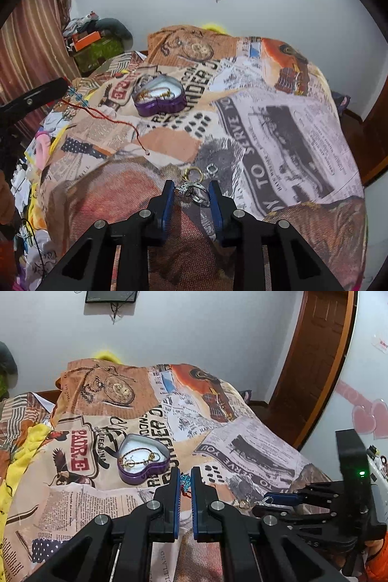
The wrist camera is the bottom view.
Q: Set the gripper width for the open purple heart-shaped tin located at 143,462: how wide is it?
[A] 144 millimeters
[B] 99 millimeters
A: [B] 99 millimeters
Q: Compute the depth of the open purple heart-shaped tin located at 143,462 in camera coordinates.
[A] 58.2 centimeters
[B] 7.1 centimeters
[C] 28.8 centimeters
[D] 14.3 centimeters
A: [C] 28.8 centimeters
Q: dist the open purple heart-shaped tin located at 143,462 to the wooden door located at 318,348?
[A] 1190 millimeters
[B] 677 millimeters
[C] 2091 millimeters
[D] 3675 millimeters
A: [C] 2091 millimeters
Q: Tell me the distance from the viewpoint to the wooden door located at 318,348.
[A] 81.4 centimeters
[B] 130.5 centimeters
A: [B] 130.5 centimeters
